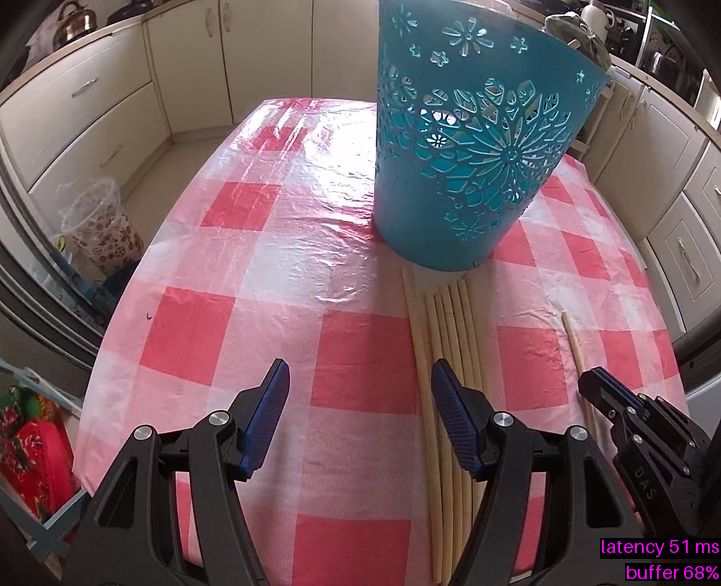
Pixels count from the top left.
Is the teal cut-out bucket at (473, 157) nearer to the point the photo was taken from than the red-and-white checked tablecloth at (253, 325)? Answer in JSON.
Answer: {"estimate": true}
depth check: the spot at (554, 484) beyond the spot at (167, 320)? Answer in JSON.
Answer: {"estimate": false}
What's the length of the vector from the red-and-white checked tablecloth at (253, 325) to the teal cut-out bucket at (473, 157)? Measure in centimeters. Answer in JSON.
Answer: {"estimate_cm": 14.4}
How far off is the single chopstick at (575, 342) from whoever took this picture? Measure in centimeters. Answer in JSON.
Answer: {"estimate_cm": 15.9}
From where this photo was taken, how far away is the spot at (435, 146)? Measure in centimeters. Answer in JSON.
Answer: {"estimate_cm": 11.0}
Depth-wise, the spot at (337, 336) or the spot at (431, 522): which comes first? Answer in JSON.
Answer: {"estimate": "spot at (431, 522)"}
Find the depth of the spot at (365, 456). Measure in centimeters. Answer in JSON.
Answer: {"estimate_cm": 11.8}
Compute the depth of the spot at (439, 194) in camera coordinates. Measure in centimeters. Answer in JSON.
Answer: {"estimate_cm": 13.1}
